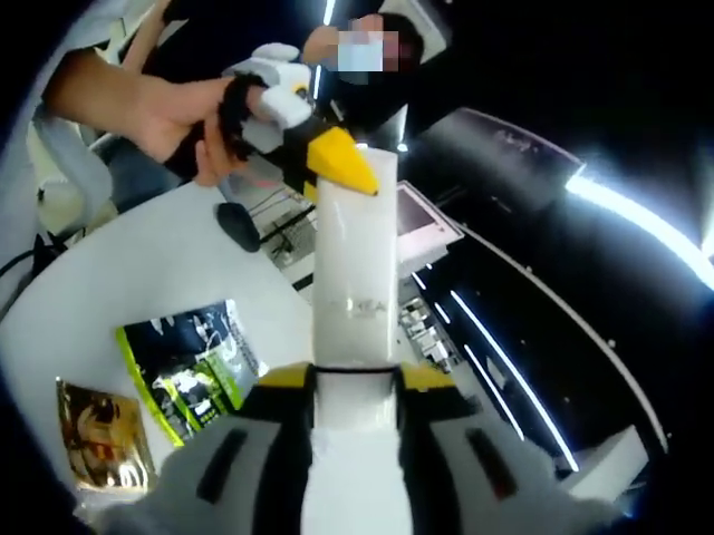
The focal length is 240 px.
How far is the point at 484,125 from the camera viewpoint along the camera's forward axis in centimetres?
67.3

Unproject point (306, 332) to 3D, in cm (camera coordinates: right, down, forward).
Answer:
(-9.1, 12.4, 41.1)

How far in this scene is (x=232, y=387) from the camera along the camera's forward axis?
17.4 centimetres

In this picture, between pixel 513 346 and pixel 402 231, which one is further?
pixel 513 346

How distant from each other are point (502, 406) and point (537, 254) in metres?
3.688

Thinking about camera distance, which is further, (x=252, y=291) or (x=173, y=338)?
(x=252, y=291)

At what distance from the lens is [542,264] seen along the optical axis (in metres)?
2.228

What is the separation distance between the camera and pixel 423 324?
529.0 cm

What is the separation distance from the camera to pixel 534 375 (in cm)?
293.1

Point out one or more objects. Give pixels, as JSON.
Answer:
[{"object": "white table", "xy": [133, 279]}]

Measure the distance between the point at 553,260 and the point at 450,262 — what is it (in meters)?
3.156

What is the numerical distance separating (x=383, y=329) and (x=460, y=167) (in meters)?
0.757

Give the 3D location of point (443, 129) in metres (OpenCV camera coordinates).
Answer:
(0.360, -0.559, 0.800)

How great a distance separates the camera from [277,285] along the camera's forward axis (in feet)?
1.318

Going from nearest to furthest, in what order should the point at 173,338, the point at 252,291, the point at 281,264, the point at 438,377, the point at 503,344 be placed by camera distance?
the point at 438,377
the point at 173,338
the point at 252,291
the point at 281,264
the point at 503,344

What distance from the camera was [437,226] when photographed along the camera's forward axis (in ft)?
2.155

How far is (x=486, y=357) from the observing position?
4.435m

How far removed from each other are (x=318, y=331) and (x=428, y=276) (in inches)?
229.25
